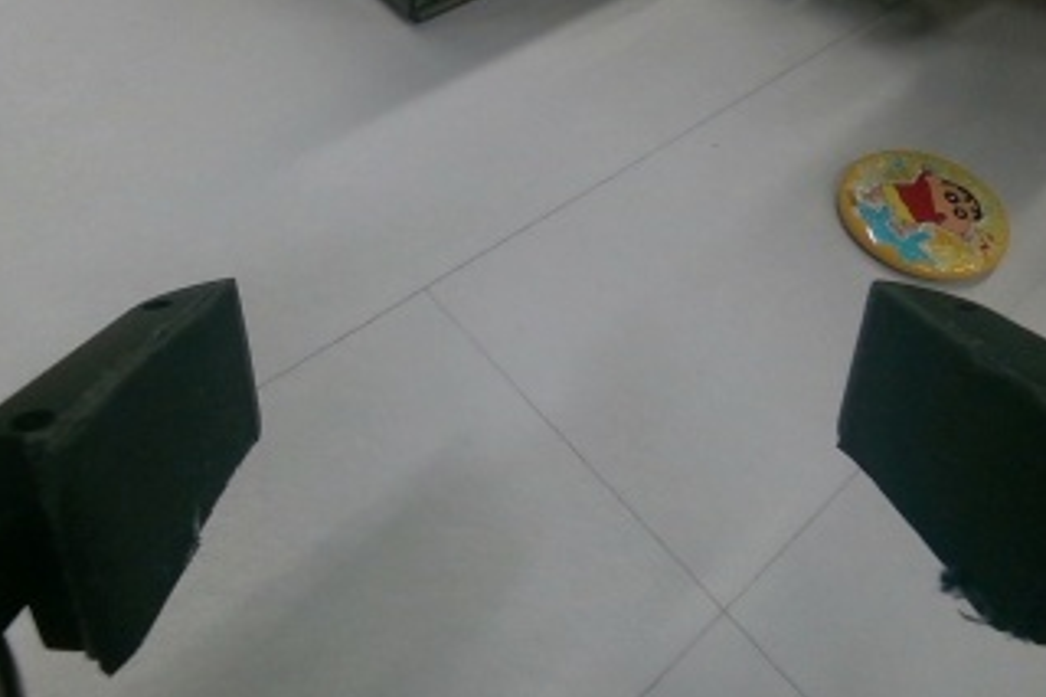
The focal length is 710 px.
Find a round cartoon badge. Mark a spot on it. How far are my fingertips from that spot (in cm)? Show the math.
Where the fingertips would meet: pixel (531, 352), depth: about 10.8 cm
Round cartoon badge: pixel (920, 211), depth: about 18.2 cm
Forward = object depth - fingertip depth = 18.2 - 10.8 = 7.4 cm
Right of the fingertips: about 10.3 cm
Down from the fingertips: about -4.0 cm
Total distance = sqrt(forward^2 + right^2 + down^2) = sqrt(7.4^2 + 10.3^2 + (-4.0)^2) = 13.3 cm
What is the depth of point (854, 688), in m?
0.129
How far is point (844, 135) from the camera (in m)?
0.203
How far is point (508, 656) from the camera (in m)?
0.126
